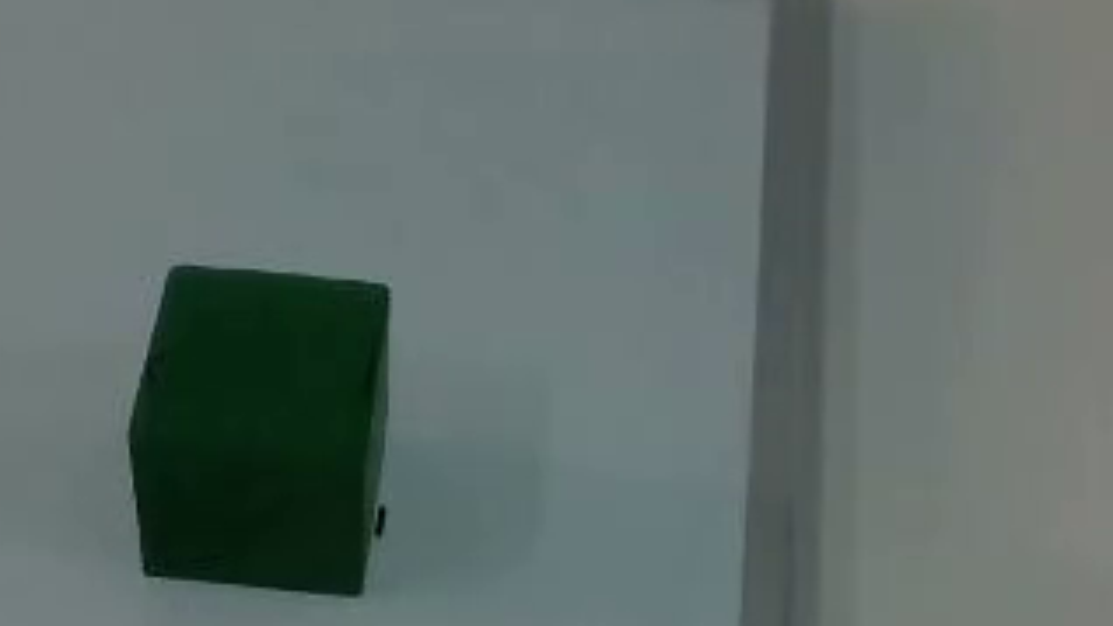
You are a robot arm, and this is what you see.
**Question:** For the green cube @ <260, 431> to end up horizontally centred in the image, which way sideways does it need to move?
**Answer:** Right.

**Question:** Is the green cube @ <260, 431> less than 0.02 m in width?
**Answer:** No.

